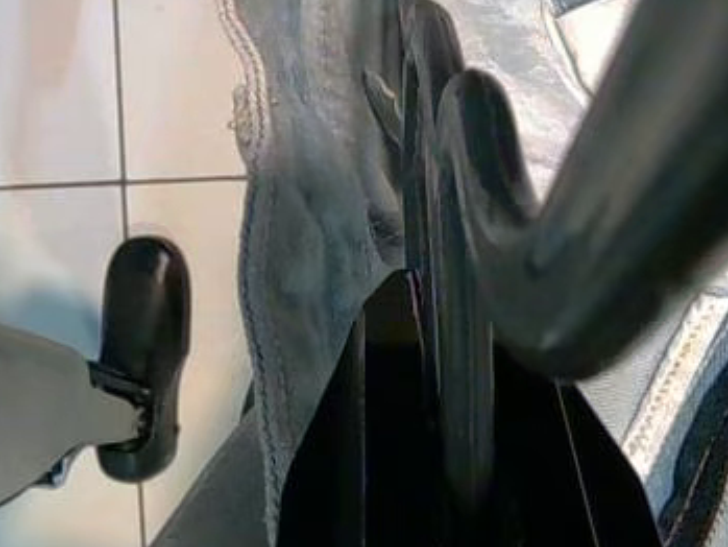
Give me the depth of the point at x=144, y=232.
A) 1.01 meters
B) 0.26 meters
C) 0.41 meters
D) 0.65 meters
=> D) 0.65 meters
What's the depth to the point at x=656, y=5?
A) 0.13 meters
B) 0.06 meters
C) 0.03 meters
D) 0.02 meters
=> B) 0.06 meters
The point at x=126, y=128: less than 1 meter from camera?
A) Yes
B) No
=> A) Yes
Estimate the camera's range to the point at x=115, y=245.
A) 0.65 meters
B) 0.41 meters
=> A) 0.65 meters
Looking at this photo, what's the depth of the point at x=15, y=207?
A) 0.65 meters
B) 1.16 meters
C) 0.37 meters
D) 2.06 meters
=> A) 0.65 meters
What's the depth to the point at x=74, y=199?
A) 0.33 meters
B) 0.65 meters
=> B) 0.65 meters
